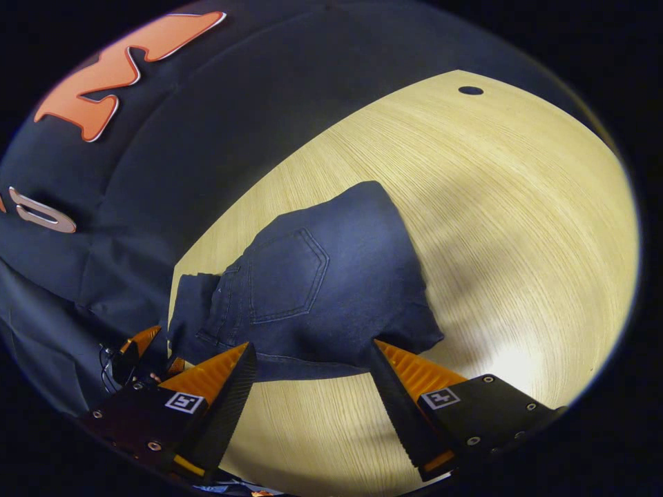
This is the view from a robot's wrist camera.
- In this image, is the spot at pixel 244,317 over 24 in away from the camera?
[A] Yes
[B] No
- B
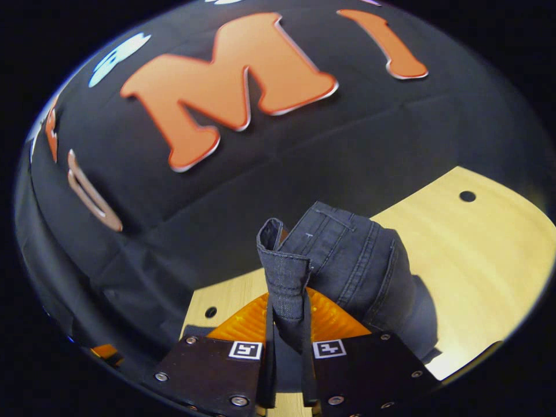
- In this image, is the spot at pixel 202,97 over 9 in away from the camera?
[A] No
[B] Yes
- B
